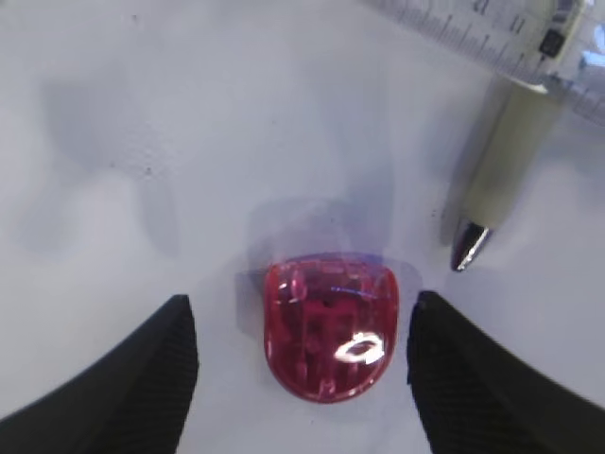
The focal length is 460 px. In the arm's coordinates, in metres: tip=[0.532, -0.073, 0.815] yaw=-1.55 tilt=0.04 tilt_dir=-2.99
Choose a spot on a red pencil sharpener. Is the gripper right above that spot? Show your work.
Red pencil sharpener: at (332, 326)
Going straight down, the gripper lands at: (299, 295)
Gap right in the image ≈ 0.009 m
Gap up in the image ≈ -0.009 m
Image right, in the arm's axes = (cos(yaw), sin(yaw)) = (cos(-1.55), sin(-1.55)) = (0.021, -1.000)
Image up, in the arm's axes = (-sin(yaw), cos(yaw)) = (1.000, 0.021)
Move = gap right × image right + gap up × image up = 0.009 × (0.021, -1.000) + (-0.009) × (1.000, 0.021) = (-0.009, -0.009) m
Target = tip + move = (0.532, -0.073) + (-0.009, -0.009) = (0.523, -0.082) m
Distance to move = √((-0.009)² + (-0.009)²) = 0.013 m
Lined up (within 0.02 m)? 0.013 < 0.02, so yes
